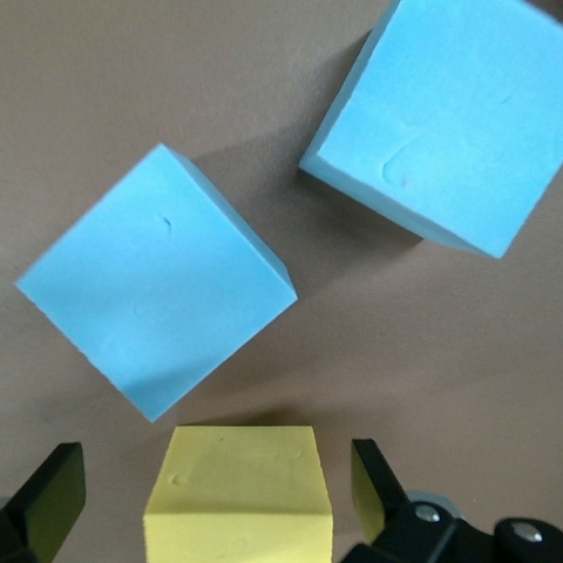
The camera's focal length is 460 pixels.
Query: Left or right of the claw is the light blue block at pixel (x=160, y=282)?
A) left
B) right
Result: A
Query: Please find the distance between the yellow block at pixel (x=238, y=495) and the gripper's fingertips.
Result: 0.018 metres
